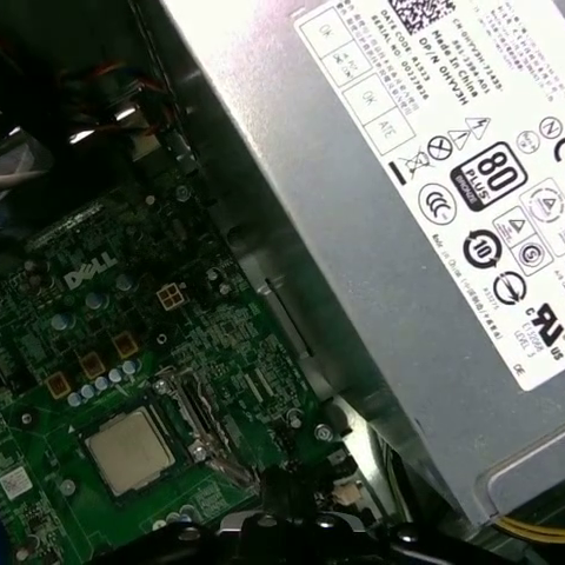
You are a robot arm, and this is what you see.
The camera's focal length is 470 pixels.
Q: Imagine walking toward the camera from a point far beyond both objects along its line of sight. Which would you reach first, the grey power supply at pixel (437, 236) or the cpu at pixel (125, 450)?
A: The cpu.
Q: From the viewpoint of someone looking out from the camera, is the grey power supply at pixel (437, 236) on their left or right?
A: Right.
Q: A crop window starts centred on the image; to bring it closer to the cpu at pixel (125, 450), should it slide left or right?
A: Left.
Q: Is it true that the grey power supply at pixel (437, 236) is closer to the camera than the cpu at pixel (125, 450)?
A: Yes.
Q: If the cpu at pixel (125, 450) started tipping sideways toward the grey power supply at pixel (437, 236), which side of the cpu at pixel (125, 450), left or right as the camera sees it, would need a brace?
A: Right.
